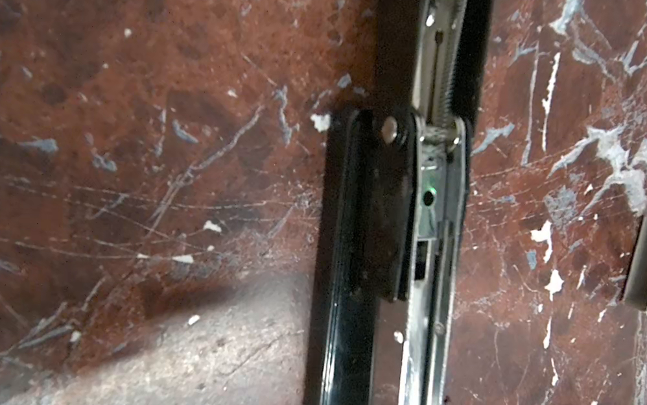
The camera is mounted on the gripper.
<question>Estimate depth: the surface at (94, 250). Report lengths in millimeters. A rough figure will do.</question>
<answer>That's 106 mm.</answer>
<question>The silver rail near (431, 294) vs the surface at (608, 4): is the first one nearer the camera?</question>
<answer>Yes.</answer>
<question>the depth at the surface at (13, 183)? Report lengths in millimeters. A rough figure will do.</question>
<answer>Close to 96 mm.</answer>
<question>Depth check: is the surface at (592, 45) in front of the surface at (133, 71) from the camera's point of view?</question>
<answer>No.</answer>
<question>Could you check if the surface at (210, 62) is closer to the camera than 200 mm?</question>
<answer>Yes.</answer>
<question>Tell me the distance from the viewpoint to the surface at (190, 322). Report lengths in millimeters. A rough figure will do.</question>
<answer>121 mm or so.</answer>
